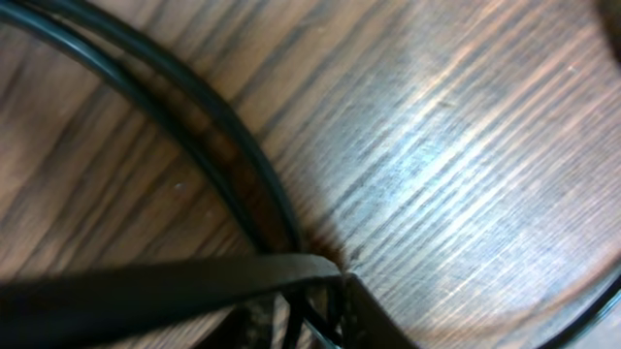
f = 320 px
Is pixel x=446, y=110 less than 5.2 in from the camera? Yep
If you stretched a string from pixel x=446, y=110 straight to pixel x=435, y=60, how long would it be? The 3D distance between pixel x=446, y=110 and pixel x=435, y=60 comes to 0.5 in.
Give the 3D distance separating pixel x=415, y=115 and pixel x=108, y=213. The Euclidean distance from pixel x=415, y=115 to pixel x=108, y=213 measures 3.2 in.
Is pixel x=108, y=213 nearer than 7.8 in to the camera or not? Yep
